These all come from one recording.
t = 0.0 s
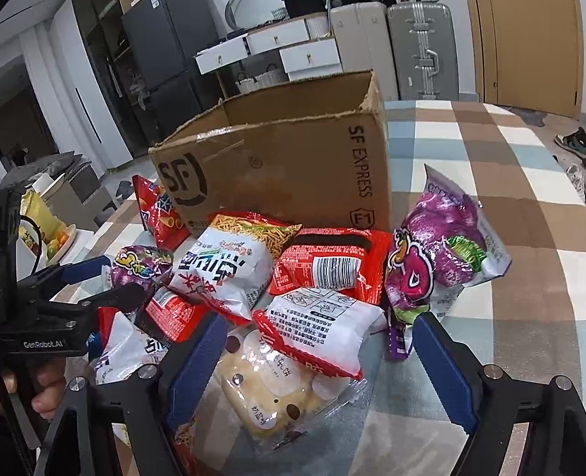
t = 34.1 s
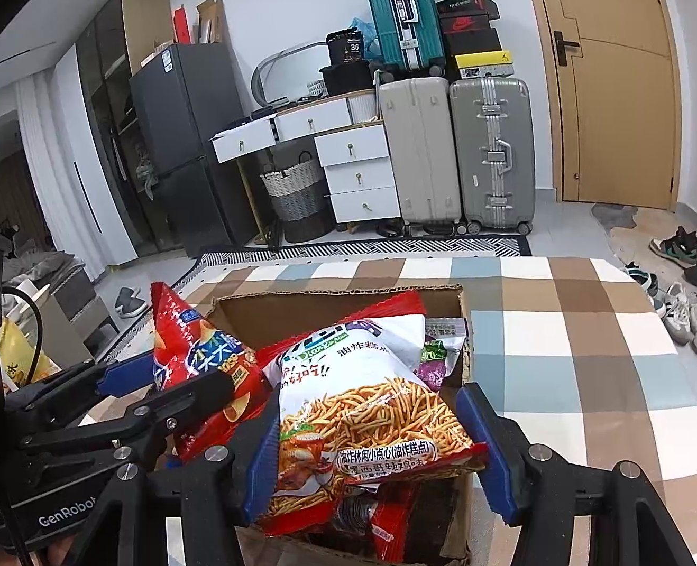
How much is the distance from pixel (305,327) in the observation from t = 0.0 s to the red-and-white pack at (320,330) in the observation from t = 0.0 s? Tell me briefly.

Estimated: 0.7 cm.

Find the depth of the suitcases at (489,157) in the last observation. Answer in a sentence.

Its depth is about 127.1 cm.

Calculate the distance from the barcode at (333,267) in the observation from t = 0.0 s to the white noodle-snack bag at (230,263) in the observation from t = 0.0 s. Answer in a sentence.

I'd say 6.3 cm.

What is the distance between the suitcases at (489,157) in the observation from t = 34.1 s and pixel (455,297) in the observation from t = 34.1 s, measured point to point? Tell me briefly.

Looks like 134.2 cm.

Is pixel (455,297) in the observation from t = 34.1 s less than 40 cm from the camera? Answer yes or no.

yes

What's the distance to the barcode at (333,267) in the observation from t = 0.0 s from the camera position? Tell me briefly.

15.9 cm or so.

